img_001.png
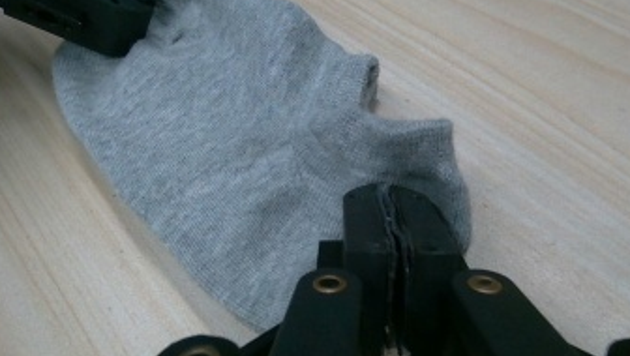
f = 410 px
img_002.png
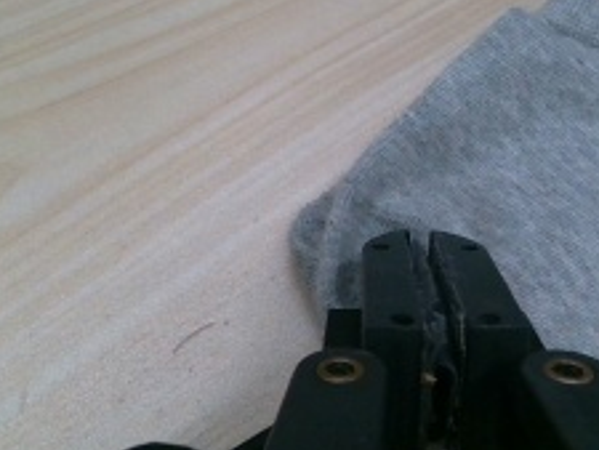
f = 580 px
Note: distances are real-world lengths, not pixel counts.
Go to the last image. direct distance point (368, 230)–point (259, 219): 31 mm
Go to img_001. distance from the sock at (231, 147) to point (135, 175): 37 mm
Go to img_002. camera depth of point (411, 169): 116 mm
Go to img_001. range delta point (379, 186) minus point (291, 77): -33 mm
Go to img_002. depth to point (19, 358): 117 mm
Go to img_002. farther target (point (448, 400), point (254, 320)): point (254, 320)
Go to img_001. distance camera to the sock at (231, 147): 125 mm
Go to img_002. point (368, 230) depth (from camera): 111 mm
